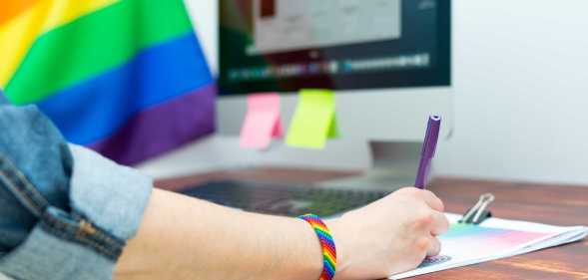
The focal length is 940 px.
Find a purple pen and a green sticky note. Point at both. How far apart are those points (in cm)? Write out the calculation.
Purple pen: at (427, 150), depth ≈ 88.9 cm
Green sticky note: at (312, 120), depth ≈ 125.4 cm
Gap in the image plane ≈ 10.8 cm
Depth gap = 125.4 - 88.9 = 36.5 cm
Total distance = √(gap in the image plane² + depth gap²) = √(10.8² + 36.5²) = 38.1 cm
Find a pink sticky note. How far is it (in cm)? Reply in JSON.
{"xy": [261, 122], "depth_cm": 134.4}
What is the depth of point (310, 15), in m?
1.29
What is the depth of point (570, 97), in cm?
124.7
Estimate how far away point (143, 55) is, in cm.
150.9
